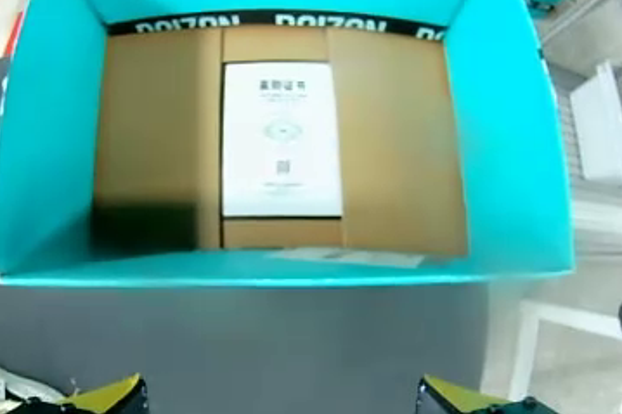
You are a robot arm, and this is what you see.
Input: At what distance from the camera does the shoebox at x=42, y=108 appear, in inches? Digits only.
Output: 9.3
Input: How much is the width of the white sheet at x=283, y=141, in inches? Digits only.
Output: 4.3
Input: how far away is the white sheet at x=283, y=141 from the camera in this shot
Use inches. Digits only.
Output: 13.6
